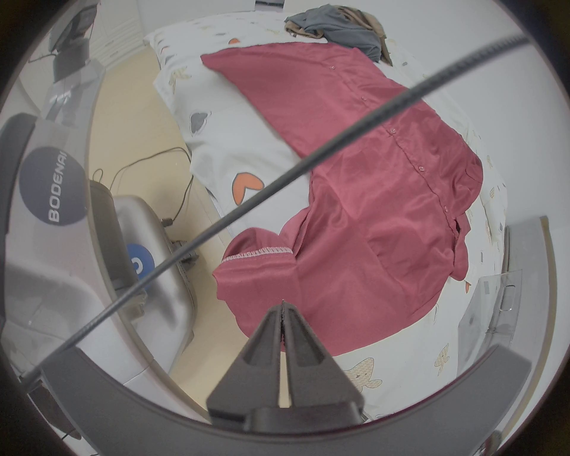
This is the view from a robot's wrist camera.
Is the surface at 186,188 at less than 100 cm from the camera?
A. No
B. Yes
B.
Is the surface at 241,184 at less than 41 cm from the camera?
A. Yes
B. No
A.
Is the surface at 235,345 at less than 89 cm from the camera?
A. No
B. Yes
B.
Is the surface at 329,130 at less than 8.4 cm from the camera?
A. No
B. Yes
A.
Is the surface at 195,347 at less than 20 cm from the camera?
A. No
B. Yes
A.
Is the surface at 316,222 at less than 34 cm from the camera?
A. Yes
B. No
A.
